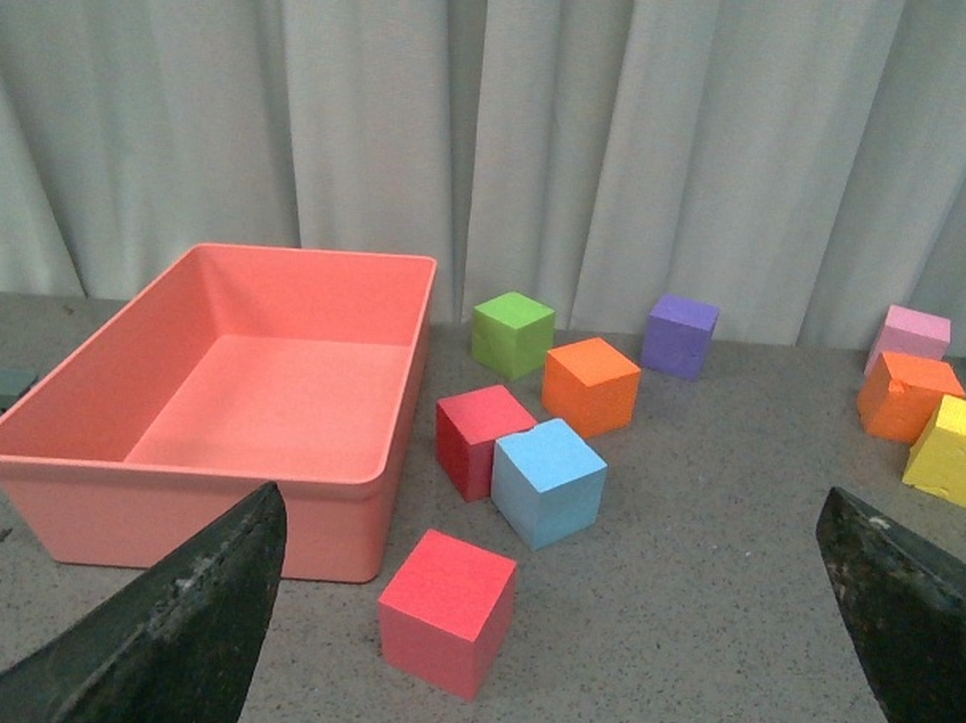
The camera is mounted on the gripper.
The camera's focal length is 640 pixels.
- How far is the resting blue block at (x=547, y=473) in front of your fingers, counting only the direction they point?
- about 26.6 centimeters
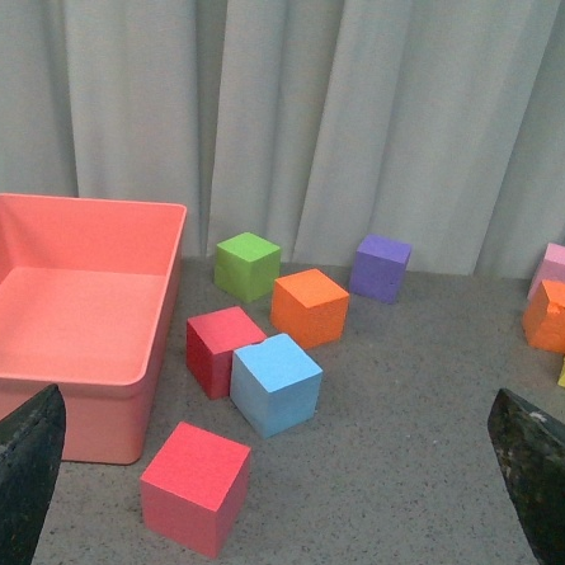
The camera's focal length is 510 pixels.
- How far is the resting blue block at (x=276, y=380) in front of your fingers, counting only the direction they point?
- about 26.2 centimeters
